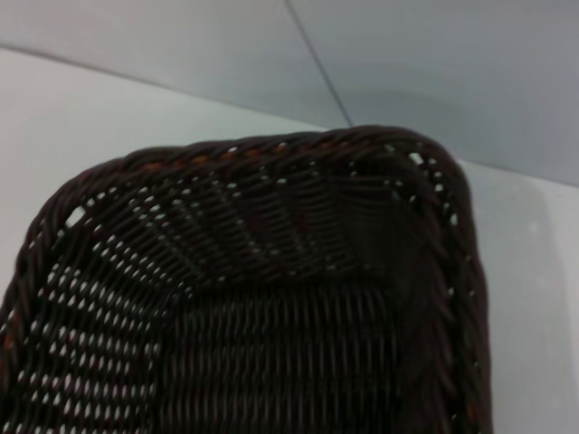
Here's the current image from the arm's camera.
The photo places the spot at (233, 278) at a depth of 36 cm.
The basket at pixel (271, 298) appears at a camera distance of 35 cm.
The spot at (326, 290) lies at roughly 33 cm from the camera.
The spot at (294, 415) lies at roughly 31 cm from the camera.
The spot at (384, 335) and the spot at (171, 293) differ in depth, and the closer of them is the spot at (384, 335).
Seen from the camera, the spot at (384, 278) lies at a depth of 32 cm.
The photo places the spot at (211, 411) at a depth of 33 cm.
